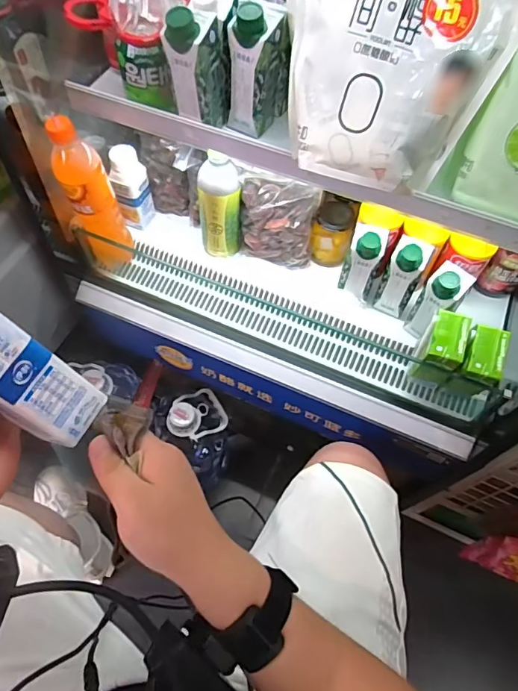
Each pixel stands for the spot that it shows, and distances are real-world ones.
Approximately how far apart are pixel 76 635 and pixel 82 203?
52.5cm

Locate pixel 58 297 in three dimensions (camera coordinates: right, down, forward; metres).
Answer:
(-0.347, -0.083, 0.794)

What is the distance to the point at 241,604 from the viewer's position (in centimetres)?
30.2

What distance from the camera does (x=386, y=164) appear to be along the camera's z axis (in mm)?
456

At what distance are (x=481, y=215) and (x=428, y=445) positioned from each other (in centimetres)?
34.0

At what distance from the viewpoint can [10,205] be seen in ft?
2.102

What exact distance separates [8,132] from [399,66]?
1.482ft

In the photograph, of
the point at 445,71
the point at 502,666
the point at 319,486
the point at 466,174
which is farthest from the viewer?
the point at 502,666

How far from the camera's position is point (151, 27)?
517 millimetres

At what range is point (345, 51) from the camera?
1.407 feet

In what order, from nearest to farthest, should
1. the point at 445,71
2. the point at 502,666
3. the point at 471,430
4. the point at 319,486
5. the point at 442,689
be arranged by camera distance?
the point at 445,71, the point at 319,486, the point at 471,430, the point at 502,666, the point at 442,689

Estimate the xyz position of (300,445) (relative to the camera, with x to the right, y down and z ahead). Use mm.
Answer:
(93, 223, 1025)

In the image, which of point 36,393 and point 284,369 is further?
point 284,369

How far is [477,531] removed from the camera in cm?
88.7

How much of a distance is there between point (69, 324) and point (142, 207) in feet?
0.875

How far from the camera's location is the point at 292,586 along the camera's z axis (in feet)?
1.086

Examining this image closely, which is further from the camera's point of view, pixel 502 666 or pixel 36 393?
pixel 502 666

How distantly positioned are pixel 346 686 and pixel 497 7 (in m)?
0.562

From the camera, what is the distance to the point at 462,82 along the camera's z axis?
433 millimetres

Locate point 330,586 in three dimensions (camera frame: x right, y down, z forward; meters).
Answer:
(0.075, 0.255, 0.485)

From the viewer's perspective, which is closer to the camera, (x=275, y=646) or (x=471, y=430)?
(x=275, y=646)

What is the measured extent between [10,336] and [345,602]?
0.415 meters

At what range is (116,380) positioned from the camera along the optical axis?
95.2 centimetres
